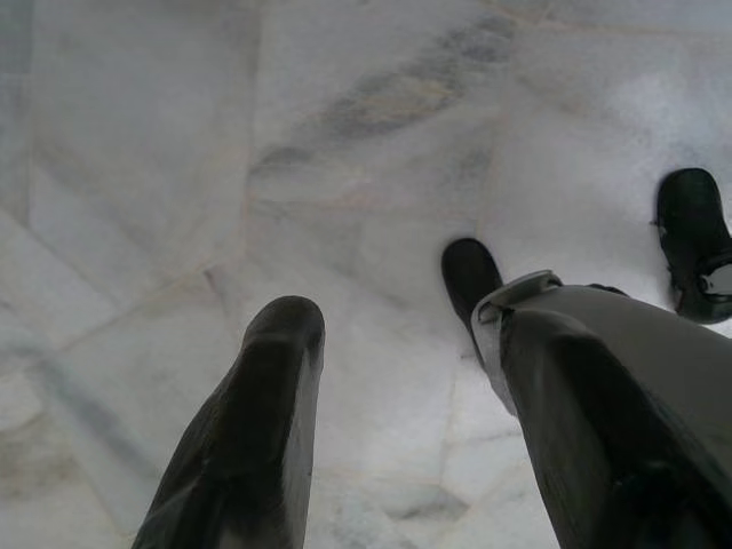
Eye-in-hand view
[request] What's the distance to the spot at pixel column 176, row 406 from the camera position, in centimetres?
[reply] approximately 70.9 centimetres
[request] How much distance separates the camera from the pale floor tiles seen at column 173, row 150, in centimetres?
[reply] approximately 65.4 centimetres
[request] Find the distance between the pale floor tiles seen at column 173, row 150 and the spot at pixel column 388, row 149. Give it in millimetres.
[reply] approximately 301 millimetres
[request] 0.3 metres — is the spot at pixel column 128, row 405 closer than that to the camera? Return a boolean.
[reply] false
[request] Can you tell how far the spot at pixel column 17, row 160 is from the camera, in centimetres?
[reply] approximately 68.8 centimetres
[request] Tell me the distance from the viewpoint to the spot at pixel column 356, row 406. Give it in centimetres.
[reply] approximately 67.7 centimetres
